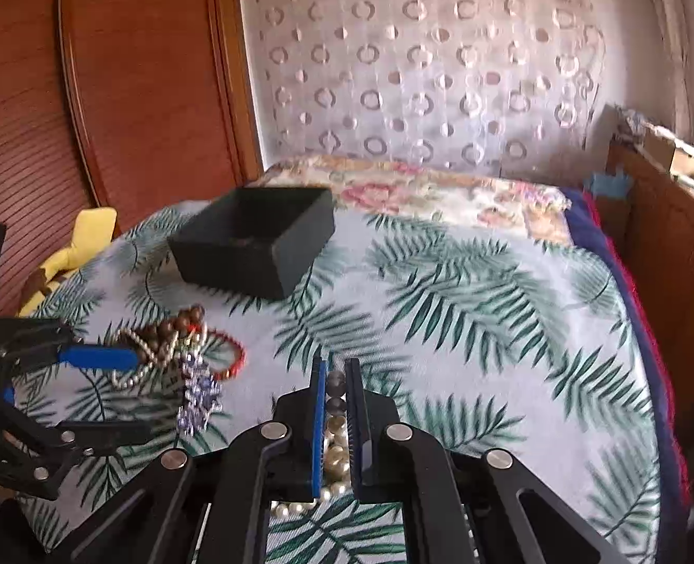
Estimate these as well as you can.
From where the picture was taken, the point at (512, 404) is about 18 centimetres away.
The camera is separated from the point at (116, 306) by 29 centimetres.
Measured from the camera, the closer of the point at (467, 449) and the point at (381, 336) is the point at (467, 449).
